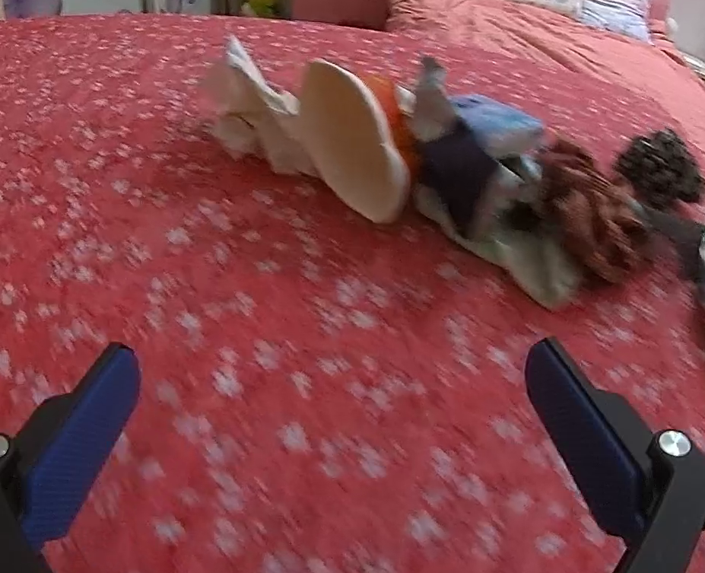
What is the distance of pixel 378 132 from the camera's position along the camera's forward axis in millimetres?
230

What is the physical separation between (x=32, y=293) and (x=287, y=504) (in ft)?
0.518

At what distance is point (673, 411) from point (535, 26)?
1.710m

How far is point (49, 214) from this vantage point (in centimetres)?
23.0

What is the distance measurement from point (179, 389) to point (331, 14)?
1.965m

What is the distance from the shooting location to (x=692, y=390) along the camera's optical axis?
202 millimetres

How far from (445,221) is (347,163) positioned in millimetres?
63

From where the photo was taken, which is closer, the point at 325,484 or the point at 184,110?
the point at 325,484

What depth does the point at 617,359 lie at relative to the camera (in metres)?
0.212

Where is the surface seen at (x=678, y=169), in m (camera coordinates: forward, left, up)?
(0.288, -0.252, 0.080)

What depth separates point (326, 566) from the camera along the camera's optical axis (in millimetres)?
141

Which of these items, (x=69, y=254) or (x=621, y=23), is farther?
(x=621, y=23)

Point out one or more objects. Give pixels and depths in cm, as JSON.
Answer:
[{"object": "pale cup", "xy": [354, 141], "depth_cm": 23.8}]

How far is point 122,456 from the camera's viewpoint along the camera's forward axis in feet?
0.508

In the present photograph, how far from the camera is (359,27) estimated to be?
69.19 inches

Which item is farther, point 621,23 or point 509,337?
point 621,23

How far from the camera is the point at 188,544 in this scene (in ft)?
0.454

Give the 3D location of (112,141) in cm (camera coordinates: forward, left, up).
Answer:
(28.3, 16.7, 9.6)
